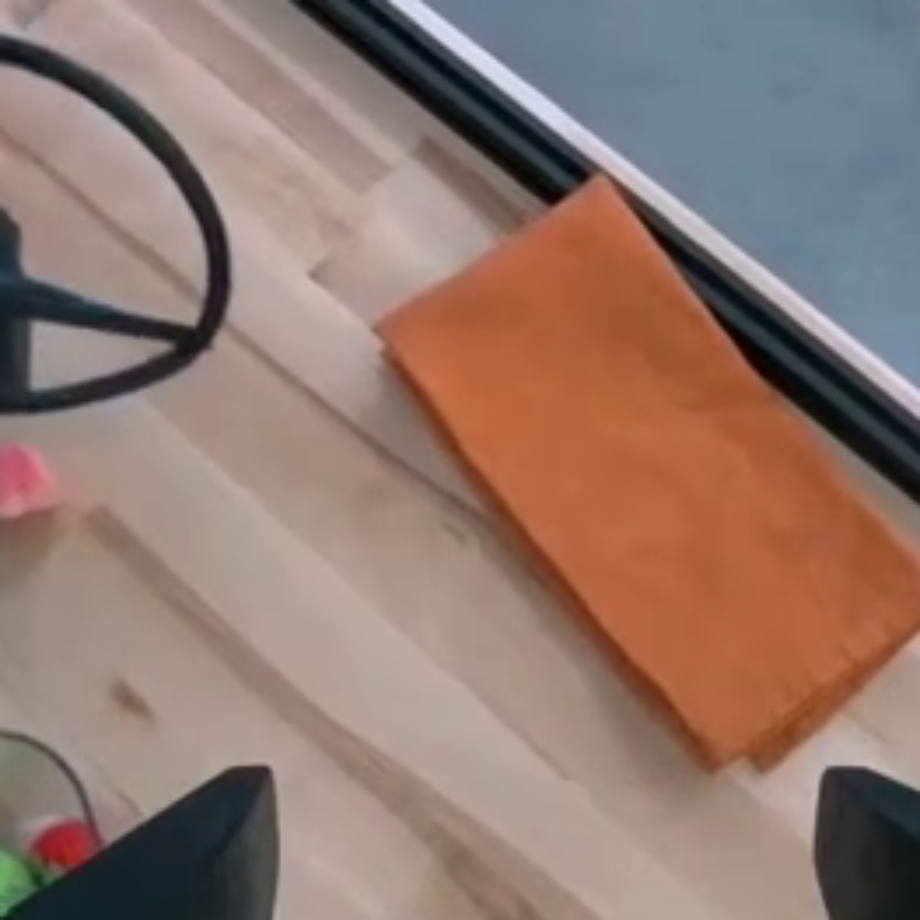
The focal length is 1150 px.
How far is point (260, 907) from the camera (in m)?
0.096
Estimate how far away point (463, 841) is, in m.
0.436
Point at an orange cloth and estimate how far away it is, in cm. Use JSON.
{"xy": [750, 589], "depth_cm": 45.1}
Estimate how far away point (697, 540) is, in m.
0.457
